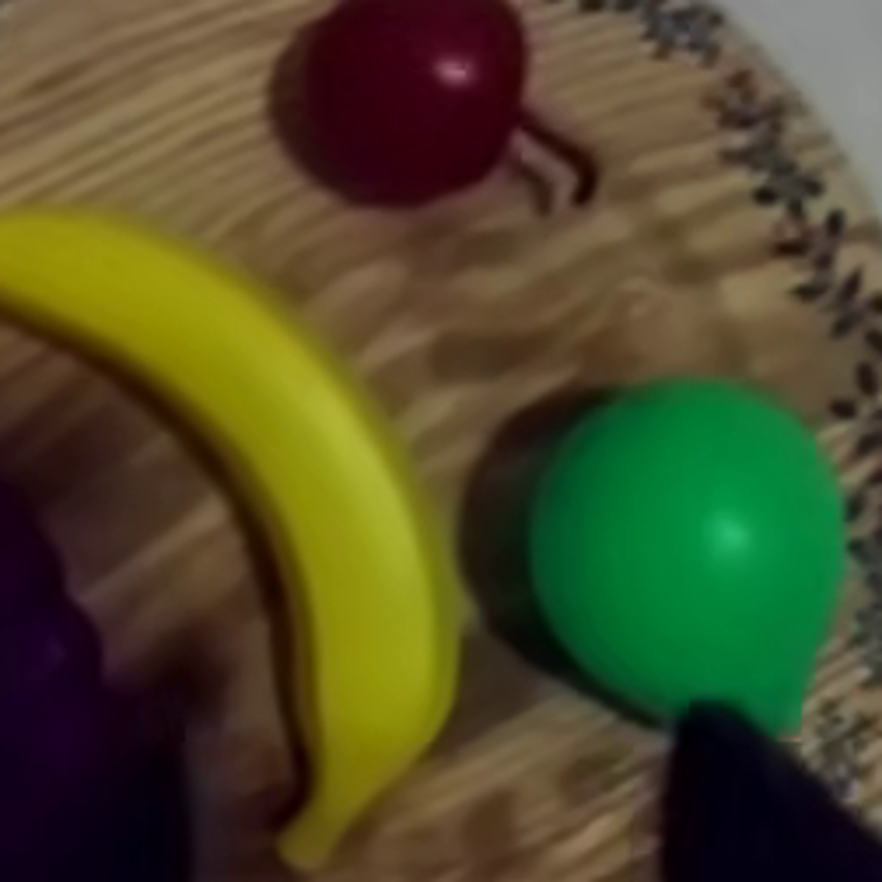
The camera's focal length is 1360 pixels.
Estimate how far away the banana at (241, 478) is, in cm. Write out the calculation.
Real span ≈ 13.3 cm
Endpoints: (89, 216), (410, 766)
Span in the image = √((410 − 89)² + (766 − 216)²) = 637 px
Distance from the camera = focal length × real span ÷ span in the image = 1360 × 13.3 ÷ 637 = 28.4 cm
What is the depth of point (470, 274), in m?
0.32
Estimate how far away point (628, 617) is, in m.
0.27
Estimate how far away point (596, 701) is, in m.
0.32
